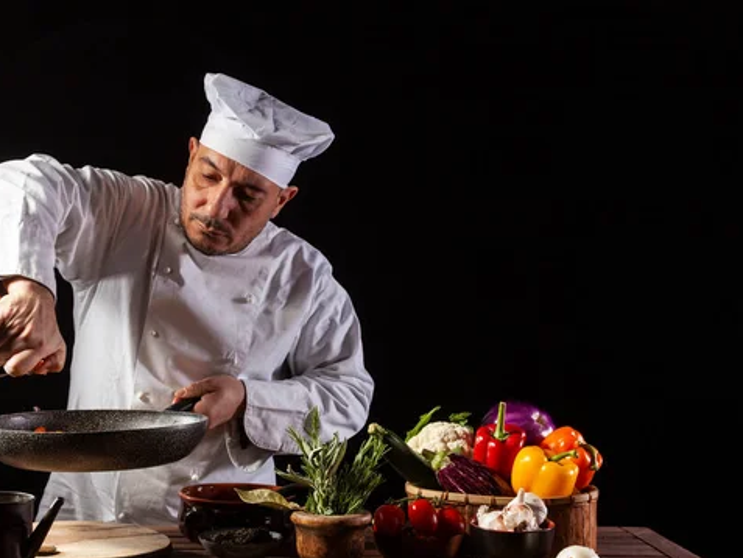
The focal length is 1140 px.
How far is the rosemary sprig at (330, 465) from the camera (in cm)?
223.0
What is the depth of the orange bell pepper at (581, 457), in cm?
244.9
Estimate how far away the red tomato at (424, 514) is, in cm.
221.9
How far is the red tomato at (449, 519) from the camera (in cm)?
222.5
